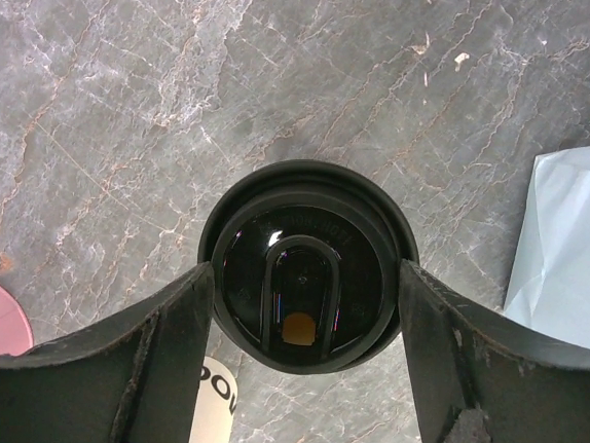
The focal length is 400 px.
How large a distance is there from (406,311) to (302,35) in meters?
0.183

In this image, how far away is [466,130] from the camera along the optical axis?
0.245 meters

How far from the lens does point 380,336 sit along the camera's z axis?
158mm

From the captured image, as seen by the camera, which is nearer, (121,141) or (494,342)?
(494,342)

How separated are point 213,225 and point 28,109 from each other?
0.204 meters

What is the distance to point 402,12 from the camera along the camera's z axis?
0.231m

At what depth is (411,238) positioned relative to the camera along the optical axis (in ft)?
0.500

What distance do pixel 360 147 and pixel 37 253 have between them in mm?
249

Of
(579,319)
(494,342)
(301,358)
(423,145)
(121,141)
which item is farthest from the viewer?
(121,141)

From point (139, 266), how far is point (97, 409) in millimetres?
247

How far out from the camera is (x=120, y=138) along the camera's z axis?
0.273 m

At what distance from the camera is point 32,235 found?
0.302 meters

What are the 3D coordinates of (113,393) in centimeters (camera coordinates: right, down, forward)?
(-3.1, 3.0, 7.1)

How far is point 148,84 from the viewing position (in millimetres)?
261

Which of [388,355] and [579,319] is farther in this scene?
[388,355]

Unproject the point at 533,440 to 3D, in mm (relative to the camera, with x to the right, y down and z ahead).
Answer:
(37, 34, 60)

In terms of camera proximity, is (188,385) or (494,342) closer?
(494,342)

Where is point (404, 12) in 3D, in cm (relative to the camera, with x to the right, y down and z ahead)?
(6.4, -12.2, 23.1)

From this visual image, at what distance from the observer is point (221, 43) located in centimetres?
24.8

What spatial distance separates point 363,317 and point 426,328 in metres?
0.046

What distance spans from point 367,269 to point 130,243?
20.7 cm

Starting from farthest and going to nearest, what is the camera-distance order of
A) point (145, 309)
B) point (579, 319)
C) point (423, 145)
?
point (423, 145) → point (579, 319) → point (145, 309)

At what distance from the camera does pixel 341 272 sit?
14.9cm
